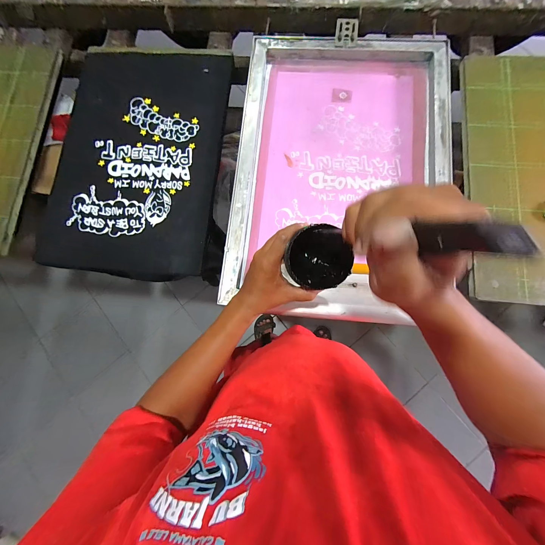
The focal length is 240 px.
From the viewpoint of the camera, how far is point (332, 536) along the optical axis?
14.5 centimetres

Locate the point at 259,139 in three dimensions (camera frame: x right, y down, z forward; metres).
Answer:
(-0.032, -0.319, 0.579)

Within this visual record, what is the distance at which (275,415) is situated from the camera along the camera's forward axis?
248 millimetres

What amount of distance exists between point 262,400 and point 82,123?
0.754m

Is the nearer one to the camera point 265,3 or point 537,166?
point 537,166

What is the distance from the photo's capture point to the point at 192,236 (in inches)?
21.80

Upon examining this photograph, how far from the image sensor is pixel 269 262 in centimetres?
32.7

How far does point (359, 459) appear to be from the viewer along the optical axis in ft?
0.646

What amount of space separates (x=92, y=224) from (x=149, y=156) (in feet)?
0.696

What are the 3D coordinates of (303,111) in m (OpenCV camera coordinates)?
(0.075, -0.388, 0.584)

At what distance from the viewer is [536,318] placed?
1.368 meters

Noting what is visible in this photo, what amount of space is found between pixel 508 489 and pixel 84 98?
999 millimetres

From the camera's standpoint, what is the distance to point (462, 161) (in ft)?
1.836

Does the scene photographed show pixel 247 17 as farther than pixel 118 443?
Yes

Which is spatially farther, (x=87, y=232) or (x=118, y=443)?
(x=87, y=232)

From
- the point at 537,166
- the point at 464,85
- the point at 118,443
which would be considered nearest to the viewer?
the point at 118,443

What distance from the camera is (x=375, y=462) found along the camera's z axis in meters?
0.195

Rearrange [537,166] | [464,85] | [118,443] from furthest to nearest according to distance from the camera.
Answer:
[464,85] → [537,166] → [118,443]

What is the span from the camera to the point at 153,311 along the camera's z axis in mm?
1465

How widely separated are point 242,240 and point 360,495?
44.0 cm

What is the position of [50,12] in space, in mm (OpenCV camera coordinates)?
(-579, -680, 632)

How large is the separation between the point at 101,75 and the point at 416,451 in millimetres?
946

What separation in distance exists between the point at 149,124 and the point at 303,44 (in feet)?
1.398
